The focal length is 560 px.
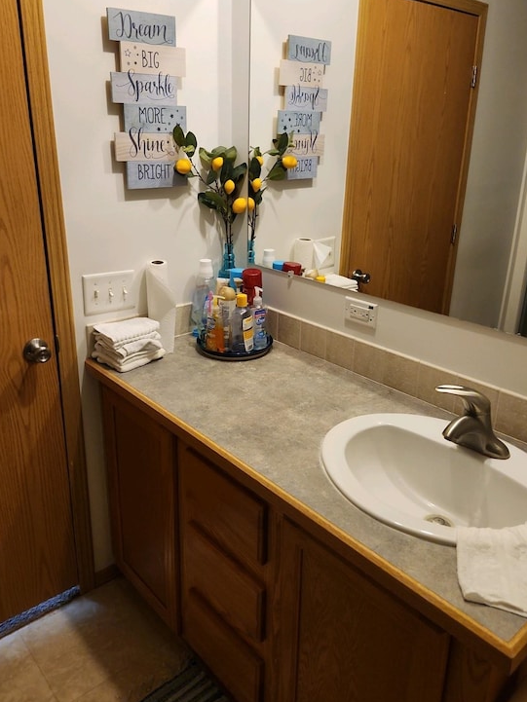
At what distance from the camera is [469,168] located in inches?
48.1

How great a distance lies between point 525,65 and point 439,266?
0.45 meters

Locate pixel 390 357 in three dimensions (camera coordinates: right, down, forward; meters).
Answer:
(0.33, 0.02, 1.46)

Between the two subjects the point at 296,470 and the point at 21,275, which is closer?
the point at 296,470

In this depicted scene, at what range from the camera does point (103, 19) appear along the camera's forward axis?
140cm

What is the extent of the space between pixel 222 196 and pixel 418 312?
2.47 ft

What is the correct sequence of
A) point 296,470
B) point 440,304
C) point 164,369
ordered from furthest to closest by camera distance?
point 164,369 > point 440,304 > point 296,470

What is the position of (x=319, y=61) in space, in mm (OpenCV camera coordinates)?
(153, -799, 1515)

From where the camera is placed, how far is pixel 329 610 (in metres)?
1.06

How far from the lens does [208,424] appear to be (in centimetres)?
130

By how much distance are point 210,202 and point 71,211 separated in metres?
0.44

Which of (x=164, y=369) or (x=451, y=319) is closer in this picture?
(x=451, y=319)

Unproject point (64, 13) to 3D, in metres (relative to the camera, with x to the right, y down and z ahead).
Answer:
(-0.49, -0.83, 1.34)

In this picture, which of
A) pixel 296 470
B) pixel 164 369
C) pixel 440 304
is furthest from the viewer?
pixel 164 369

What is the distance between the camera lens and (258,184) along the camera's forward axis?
5.68 feet

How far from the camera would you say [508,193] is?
1.17m

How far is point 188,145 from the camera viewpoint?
163 centimetres

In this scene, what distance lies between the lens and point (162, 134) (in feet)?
5.17

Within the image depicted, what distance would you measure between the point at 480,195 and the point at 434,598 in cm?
83

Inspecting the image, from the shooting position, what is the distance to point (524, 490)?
106 cm

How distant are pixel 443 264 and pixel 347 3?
72cm

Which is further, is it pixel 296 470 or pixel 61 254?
pixel 61 254

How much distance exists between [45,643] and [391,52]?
1.91 meters
